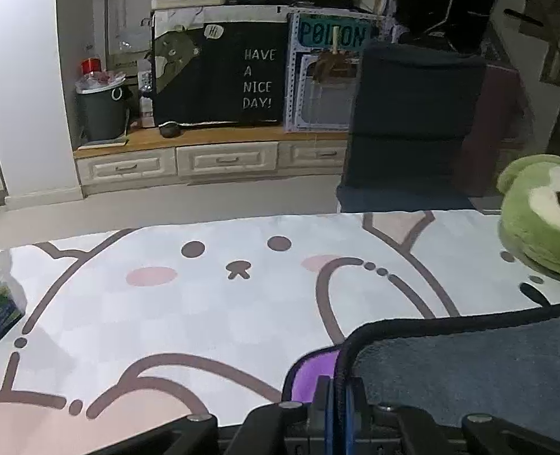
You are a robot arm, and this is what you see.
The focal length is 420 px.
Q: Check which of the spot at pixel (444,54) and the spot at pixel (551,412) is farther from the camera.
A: spot at pixel (444,54)
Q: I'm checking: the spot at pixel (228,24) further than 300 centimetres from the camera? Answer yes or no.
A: No.
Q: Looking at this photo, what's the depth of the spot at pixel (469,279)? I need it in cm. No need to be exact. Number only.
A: 39
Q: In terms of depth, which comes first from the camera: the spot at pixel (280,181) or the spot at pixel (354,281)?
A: spot at pixel (354,281)
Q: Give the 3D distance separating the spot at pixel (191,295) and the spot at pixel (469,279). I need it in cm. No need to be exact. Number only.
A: 27
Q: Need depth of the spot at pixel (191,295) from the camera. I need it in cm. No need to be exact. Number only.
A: 36
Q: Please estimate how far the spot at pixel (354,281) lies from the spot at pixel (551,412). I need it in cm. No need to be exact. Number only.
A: 23
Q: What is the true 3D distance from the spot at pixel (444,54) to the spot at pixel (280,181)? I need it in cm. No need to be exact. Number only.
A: 115
